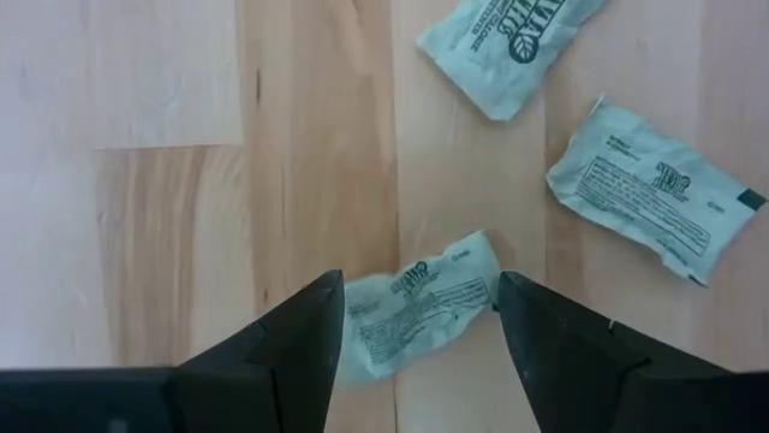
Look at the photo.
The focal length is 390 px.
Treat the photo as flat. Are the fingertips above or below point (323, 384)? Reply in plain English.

In the photo, the fingertips are above point (323, 384).

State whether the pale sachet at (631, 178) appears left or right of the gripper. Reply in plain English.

The side of the gripper that the pale sachet at (631, 178) is on is the right.

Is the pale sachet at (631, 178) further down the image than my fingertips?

No.

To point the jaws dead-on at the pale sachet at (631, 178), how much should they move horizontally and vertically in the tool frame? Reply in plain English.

To center the pale sachet at (631, 178) on the tool axis, the gripper moves 6.1 cm right and 2.8 cm up.

